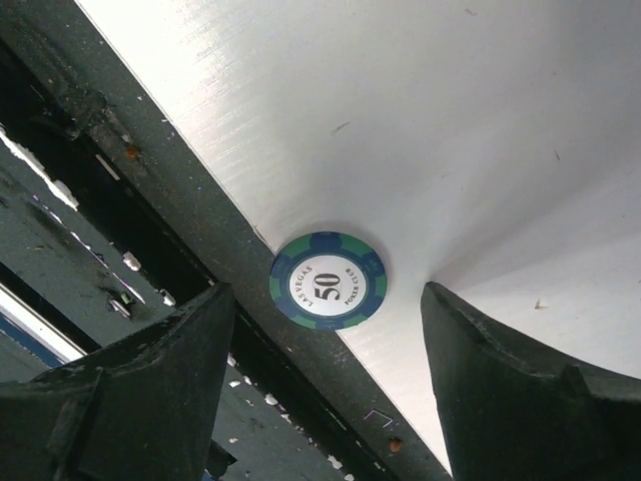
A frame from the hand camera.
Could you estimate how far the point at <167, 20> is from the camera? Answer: 10.8 cm.
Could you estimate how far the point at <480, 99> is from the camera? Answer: 11.5 cm.
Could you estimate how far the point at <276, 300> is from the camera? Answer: 15.2 cm.
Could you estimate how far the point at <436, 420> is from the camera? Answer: 18.6 cm.
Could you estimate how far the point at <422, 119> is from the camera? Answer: 11.9 cm.
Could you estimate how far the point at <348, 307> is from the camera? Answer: 15.2 cm.
